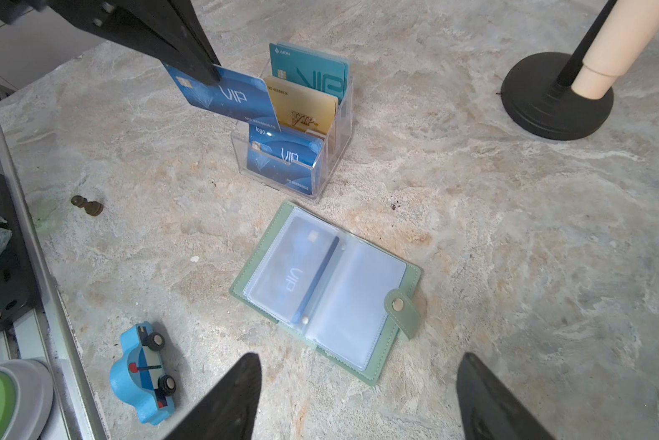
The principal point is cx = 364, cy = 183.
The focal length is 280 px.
> Using camera axes x forward, y right, z down, what displacement in centimetres would take the gripper's fingertips to the blue VIP card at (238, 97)?
[11.6, -8.5, -12.8]
> Provide the 3D position vector of the blue toy car in the camera's frame, axes x forward, y right, z down, in centimetres.
[22.5, -16.8, 13.1]
